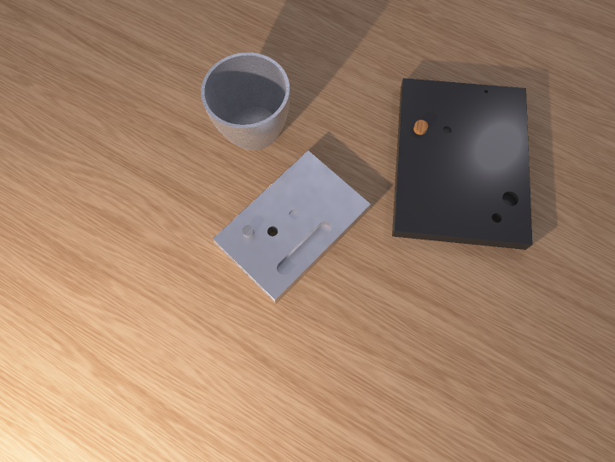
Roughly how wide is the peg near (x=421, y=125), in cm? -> 1.6
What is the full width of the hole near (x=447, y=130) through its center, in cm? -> 1.1
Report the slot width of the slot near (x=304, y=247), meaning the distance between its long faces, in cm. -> 1.6
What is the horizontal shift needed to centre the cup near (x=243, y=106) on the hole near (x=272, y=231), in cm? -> 14.8
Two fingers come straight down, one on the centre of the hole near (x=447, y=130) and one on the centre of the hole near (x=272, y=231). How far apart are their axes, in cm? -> 24.8
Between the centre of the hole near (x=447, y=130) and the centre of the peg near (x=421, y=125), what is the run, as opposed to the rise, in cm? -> 3.3
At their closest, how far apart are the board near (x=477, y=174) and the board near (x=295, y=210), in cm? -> 2.9
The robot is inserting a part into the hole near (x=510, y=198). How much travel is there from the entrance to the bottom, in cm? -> 1.0
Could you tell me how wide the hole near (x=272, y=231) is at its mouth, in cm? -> 1.2
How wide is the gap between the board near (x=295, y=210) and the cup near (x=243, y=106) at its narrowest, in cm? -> 3.8
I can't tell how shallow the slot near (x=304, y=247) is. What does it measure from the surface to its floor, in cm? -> 1.1
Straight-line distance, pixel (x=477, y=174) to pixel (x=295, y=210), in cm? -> 22.1
